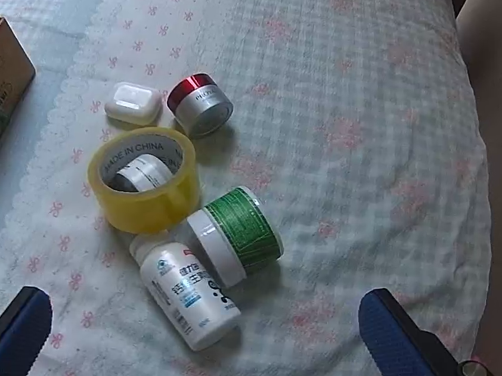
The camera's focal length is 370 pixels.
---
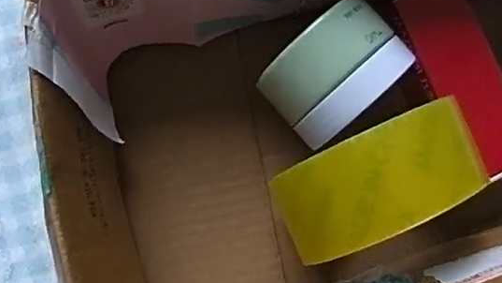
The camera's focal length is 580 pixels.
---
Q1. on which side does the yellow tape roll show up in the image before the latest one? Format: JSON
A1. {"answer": "left"}

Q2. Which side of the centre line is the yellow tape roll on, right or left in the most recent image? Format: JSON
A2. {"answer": "right"}

